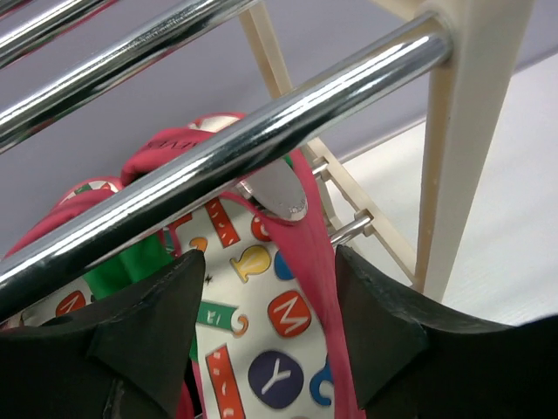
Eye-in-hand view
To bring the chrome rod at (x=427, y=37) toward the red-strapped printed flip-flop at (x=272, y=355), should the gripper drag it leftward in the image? yes
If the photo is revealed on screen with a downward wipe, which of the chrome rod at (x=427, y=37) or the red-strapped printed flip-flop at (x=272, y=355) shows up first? the chrome rod
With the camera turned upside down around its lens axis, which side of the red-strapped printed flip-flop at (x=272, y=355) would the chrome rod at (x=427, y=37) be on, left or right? left
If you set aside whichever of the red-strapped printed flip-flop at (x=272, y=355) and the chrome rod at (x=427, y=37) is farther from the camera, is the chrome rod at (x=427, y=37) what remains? yes
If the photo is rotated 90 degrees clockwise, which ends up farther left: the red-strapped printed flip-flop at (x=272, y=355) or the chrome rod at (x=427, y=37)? the red-strapped printed flip-flop
